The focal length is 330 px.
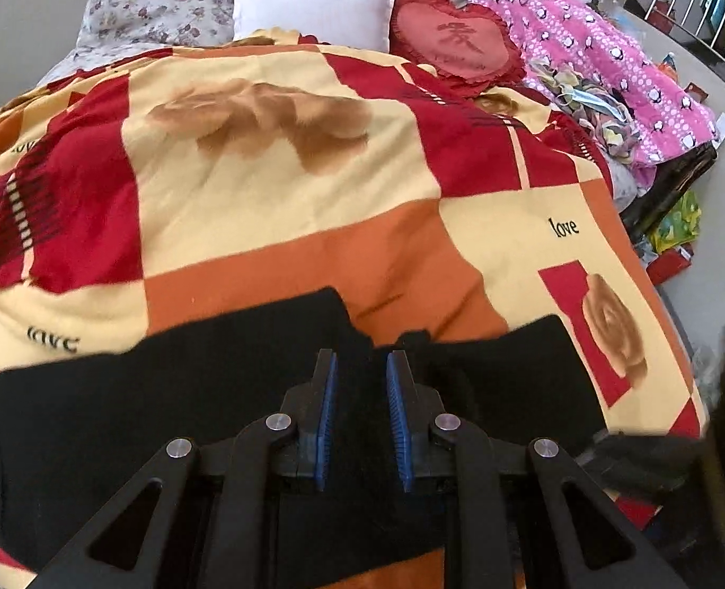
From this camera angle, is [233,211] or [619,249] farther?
[619,249]

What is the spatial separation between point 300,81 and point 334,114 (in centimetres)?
12.9

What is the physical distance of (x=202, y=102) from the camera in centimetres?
21.3

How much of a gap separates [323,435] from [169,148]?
24.0 cm

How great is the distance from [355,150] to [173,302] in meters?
0.188

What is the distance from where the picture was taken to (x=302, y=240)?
24.3cm

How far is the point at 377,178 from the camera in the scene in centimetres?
26.8

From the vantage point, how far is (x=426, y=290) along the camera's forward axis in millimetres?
244

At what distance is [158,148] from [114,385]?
7.10 inches

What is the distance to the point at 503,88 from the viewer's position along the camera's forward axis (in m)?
0.639

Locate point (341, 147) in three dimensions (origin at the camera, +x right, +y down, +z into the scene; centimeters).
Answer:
(-1.8, -12.4, 25.5)

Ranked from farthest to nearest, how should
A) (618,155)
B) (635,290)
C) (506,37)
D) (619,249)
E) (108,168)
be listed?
(506,37)
(618,155)
(619,249)
(635,290)
(108,168)

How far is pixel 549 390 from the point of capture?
18.9 centimetres

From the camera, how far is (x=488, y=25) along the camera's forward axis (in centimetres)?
65.1

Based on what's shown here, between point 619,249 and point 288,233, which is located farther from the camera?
point 619,249

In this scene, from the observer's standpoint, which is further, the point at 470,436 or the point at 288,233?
the point at 288,233

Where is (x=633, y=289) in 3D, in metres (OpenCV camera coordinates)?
(0.354, -0.003, 0.317)

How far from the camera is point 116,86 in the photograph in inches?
8.65

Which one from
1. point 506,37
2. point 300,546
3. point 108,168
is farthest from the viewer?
point 506,37

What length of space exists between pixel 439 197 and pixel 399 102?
10.2cm

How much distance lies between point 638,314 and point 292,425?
0.423 meters

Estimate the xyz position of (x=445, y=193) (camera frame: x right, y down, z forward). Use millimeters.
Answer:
(78, -94, 288)

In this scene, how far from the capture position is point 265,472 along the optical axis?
0.065 metres
